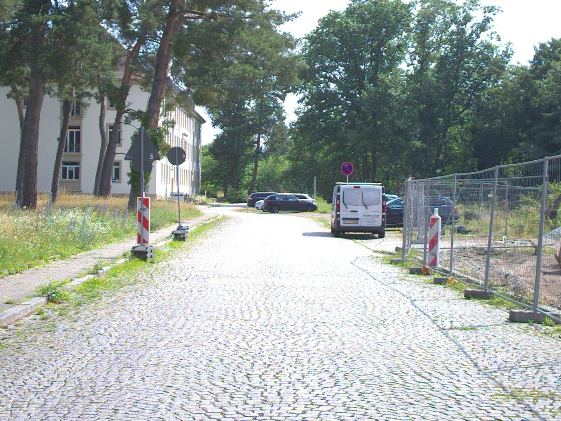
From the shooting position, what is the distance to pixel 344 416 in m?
8.10

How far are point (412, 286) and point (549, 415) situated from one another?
12247 millimetres

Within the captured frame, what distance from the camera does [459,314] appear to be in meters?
15.6

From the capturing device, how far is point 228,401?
8.62m

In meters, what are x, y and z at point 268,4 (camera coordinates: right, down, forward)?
(-0.57, -10.10, 59.38)

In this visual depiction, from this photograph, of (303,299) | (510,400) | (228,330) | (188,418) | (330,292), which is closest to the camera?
(188,418)

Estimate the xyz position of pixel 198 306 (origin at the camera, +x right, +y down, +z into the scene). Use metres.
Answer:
(-1.08, 1.26, 15.84)

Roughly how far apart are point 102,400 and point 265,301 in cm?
830

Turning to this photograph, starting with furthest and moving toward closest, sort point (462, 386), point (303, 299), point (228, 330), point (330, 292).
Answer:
point (330, 292) > point (303, 299) > point (228, 330) > point (462, 386)

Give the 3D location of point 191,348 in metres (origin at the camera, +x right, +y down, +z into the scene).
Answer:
(-0.85, 1.31, 11.46)

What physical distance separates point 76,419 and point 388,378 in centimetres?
302

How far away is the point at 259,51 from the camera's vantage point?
60.4m

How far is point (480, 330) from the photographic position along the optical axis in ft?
45.3

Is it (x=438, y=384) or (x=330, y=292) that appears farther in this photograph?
(x=330, y=292)

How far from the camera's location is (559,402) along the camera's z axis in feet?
29.0

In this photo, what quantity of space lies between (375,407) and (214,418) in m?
1.18

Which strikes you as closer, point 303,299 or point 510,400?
point 510,400

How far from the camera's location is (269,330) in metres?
13.1

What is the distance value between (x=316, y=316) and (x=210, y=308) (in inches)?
61.0

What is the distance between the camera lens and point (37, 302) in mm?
16025

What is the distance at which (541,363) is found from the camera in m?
10.8

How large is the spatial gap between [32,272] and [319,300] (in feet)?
20.9

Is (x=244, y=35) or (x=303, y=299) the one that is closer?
(x=303, y=299)
